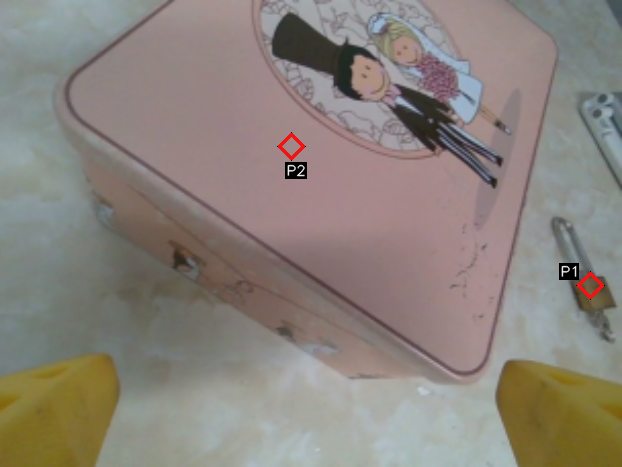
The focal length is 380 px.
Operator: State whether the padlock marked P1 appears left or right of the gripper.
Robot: Right.
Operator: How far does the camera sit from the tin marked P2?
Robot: 0.143 metres.
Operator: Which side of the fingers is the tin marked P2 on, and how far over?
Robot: Left by 0.006 metres.
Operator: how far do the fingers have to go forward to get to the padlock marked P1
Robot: 0.181 metres.
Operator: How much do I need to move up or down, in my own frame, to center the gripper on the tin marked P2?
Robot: Up by 0.039 metres.
